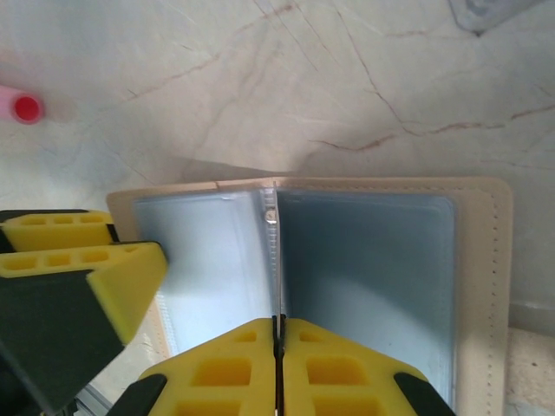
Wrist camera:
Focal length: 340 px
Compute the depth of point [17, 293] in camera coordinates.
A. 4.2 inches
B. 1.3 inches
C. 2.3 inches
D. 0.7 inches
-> A.
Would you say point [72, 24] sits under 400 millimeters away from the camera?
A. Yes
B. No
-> A.
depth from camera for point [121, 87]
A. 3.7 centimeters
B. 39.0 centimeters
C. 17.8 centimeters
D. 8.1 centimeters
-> C.
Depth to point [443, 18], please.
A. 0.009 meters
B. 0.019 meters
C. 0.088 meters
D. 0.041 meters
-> C.
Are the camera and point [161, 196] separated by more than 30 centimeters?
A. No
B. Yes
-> A.
